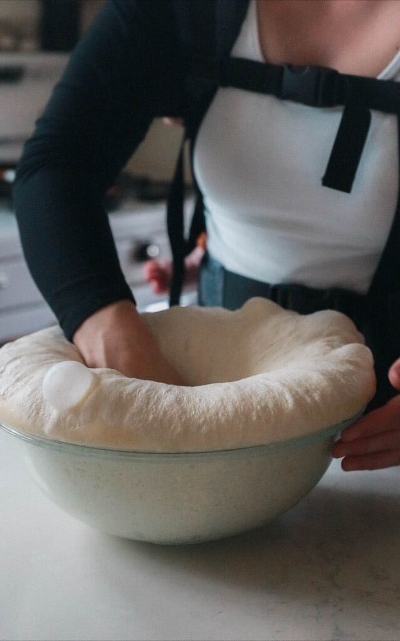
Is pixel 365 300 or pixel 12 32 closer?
pixel 365 300

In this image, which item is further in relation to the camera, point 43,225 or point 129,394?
point 43,225

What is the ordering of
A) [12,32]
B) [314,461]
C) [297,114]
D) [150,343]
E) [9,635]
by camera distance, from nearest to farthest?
[9,635] < [314,461] < [150,343] < [297,114] < [12,32]

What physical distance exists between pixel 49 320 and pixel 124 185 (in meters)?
0.54

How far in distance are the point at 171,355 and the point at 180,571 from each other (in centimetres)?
20

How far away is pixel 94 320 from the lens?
0.57 metres

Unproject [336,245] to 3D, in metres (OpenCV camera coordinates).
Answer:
(0.14, -0.08, 0.69)

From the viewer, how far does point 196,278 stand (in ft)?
3.44

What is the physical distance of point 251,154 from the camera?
2.30ft

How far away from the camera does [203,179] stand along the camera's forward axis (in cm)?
72

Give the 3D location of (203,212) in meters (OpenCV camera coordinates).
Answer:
(0.00, -0.13, 0.80)

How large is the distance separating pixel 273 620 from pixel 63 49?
2068 mm

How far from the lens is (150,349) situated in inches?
21.4

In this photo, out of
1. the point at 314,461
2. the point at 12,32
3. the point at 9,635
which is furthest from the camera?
the point at 12,32

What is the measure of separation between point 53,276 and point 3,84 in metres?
1.63

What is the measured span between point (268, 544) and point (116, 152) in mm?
462

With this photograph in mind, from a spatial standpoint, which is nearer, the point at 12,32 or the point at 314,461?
the point at 314,461

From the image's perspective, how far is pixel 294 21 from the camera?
27.2 inches

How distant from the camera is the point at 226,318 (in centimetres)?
61

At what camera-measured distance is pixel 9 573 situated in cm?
44

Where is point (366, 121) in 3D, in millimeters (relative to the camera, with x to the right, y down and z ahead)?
(154, -184, 620)

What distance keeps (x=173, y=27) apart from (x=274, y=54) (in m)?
0.11

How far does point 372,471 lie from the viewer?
0.57 m
